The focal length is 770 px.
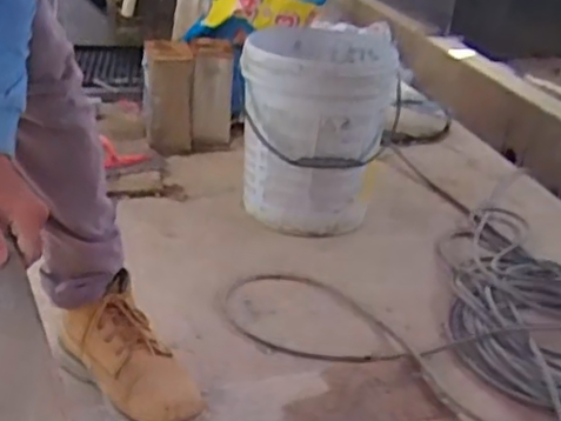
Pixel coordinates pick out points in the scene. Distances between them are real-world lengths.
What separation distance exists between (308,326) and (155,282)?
10.97 inches

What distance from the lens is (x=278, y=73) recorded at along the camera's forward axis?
1.364 metres

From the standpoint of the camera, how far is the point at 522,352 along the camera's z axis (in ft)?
3.938

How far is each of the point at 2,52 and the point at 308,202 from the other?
0.814m

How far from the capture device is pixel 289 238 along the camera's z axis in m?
1.497

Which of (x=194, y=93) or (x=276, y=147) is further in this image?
(x=194, y=93)

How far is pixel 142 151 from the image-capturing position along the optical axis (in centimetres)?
177.2

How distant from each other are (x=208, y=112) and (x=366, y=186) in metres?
0.554

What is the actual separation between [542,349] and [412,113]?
39.00 inches

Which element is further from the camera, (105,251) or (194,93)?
(194,93)

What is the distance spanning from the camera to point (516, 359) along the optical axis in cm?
117.9

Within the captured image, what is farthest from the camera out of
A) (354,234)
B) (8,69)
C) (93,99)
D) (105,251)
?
(93,99)

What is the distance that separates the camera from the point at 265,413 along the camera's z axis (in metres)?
1.012

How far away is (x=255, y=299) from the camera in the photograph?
129.1 cm

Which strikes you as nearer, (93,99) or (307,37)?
(307,37)

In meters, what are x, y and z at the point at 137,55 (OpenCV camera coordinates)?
(-0.424, -0.457, 2.272)

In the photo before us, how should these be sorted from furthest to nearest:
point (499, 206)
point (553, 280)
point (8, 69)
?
point (499, 206) > point (553, 280) > point (8, 69)

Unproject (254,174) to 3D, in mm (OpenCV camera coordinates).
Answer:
(-50, -69, 1488)

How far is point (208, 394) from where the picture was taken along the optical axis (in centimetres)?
104.2

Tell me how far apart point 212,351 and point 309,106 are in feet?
1.607

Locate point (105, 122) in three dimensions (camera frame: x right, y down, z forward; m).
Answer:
(-0.451, -0.225, 1.977)

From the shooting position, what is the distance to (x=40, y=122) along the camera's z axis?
863 millimetres

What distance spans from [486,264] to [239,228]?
47.5cm
